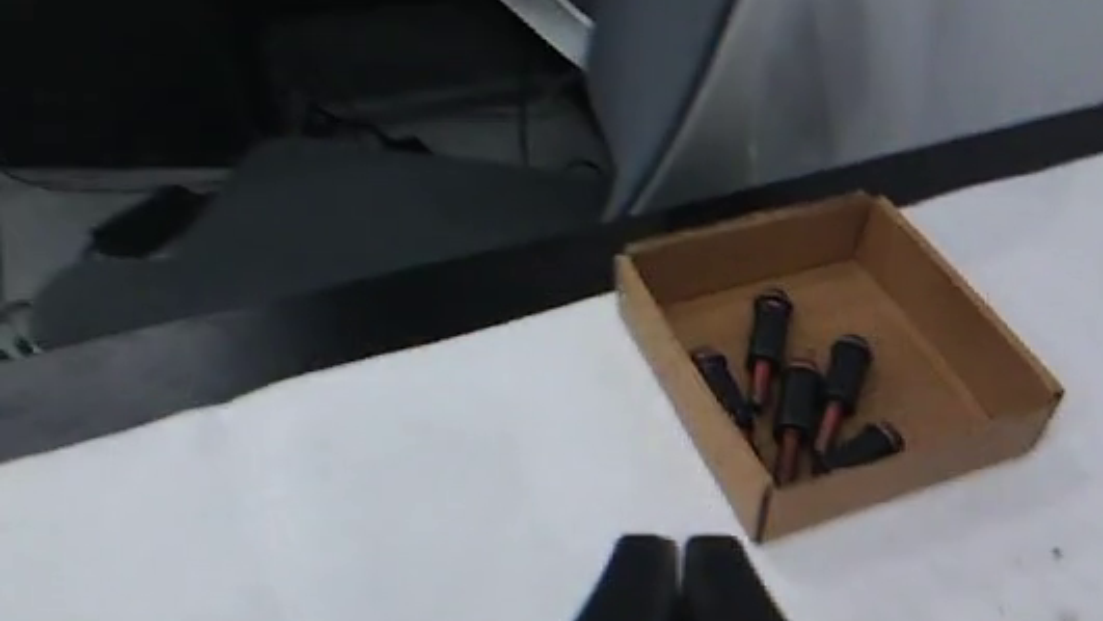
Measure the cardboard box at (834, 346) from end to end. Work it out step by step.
Actual size: about 15.3 cm
Edges: (673, 402), (978, 298)
Size in pixels = sqrt((978 - 673)^2 + (402 - 298)^2) = 322 px
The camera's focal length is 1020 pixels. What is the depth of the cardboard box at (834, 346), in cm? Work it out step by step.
Distance = focal length * actual size / size in pixels = 1020 * 15.3 / 322 = 48.5 cm
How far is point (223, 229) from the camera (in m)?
1.026
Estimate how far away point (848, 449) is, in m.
0.458
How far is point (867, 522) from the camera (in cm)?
45.2
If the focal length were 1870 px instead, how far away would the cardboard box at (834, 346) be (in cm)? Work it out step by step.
Distance = focal length * actual size / size in pixels = 1870 * 15.3 / 322 = 88.9 cm
